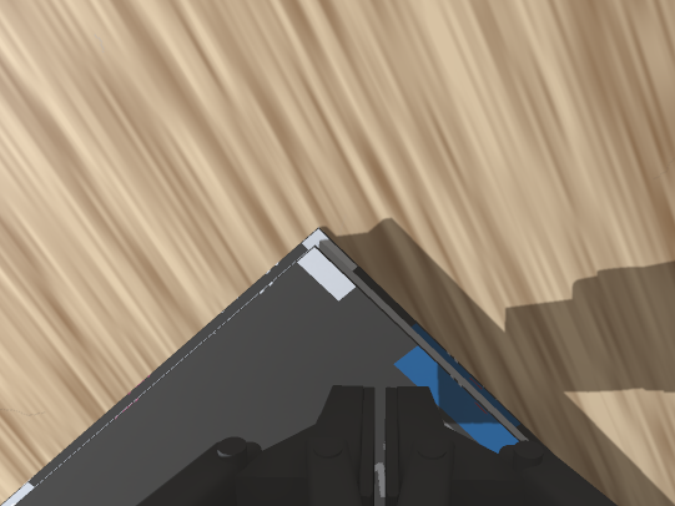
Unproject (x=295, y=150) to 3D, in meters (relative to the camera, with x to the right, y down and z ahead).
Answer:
(-0.008, -0.020, 0.140)

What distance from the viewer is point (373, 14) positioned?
0.422 feet

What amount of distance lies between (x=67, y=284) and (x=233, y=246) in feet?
0.122

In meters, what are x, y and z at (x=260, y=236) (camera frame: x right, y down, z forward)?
(-0.016, -0.003, 0.149)

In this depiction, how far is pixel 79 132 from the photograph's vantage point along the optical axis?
141 mm

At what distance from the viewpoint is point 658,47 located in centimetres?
12.8

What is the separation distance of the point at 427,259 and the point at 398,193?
16 mm

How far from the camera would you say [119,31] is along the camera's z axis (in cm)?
13.3

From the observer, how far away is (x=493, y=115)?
0.443 feet

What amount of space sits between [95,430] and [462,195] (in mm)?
101

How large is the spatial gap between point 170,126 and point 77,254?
0.035 m

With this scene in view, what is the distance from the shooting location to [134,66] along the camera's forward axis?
0.444 feet

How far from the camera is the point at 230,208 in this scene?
0.146m

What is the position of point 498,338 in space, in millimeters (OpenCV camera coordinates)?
(35, 19, 156)

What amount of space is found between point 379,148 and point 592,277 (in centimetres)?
5.2

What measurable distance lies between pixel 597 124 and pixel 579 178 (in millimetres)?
11

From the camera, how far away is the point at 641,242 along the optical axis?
0.144 m

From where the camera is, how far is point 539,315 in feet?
0.502
